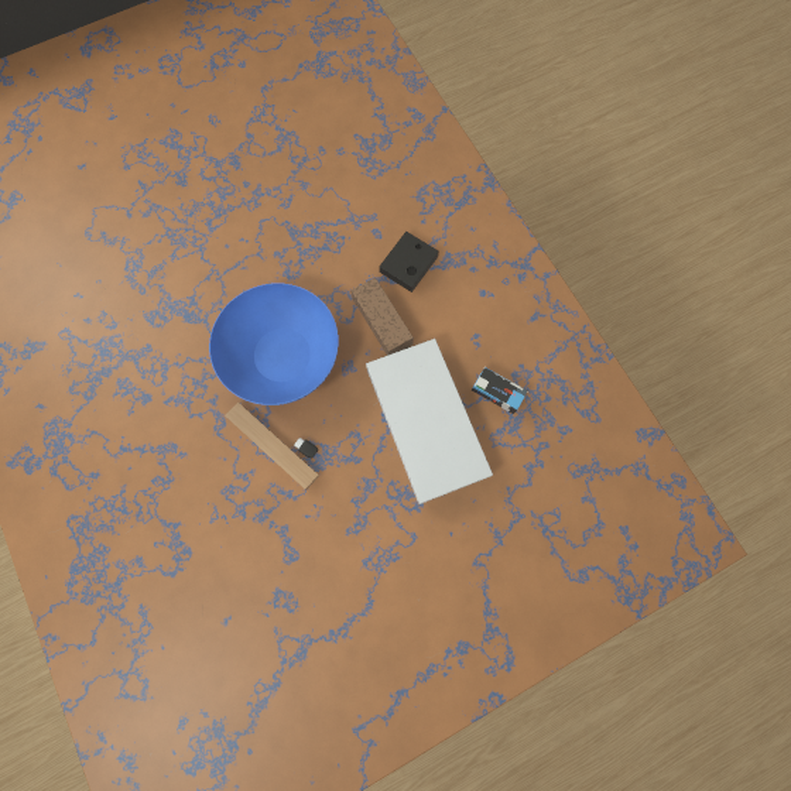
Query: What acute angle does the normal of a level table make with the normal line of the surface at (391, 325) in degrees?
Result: 0
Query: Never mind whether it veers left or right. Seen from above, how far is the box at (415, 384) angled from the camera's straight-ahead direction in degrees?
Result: 22
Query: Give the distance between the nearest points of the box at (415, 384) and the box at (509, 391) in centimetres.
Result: 2.4
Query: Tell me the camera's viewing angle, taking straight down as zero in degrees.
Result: 14
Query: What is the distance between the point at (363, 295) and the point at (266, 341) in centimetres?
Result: 14.4
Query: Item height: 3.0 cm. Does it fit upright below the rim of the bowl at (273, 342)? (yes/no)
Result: yes
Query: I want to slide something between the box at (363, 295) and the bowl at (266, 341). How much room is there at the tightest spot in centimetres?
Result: 4.4
